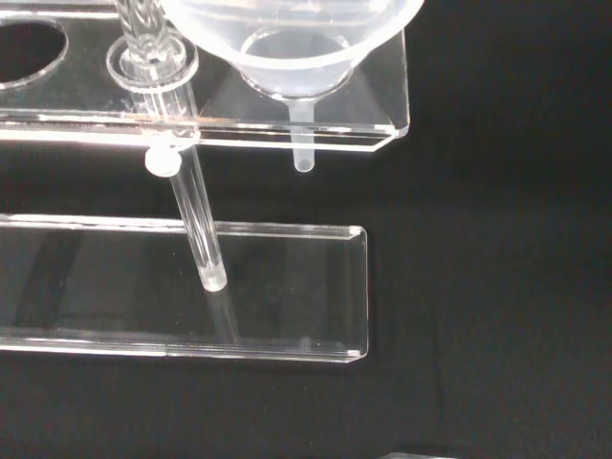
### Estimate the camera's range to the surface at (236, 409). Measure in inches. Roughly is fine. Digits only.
13

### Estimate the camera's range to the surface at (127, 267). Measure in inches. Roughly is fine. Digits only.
15

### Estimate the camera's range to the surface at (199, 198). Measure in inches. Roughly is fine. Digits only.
12

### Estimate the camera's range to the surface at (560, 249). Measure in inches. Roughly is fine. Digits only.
16

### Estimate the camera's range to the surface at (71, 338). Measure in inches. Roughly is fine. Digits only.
14

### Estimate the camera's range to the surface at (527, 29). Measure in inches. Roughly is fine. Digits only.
21

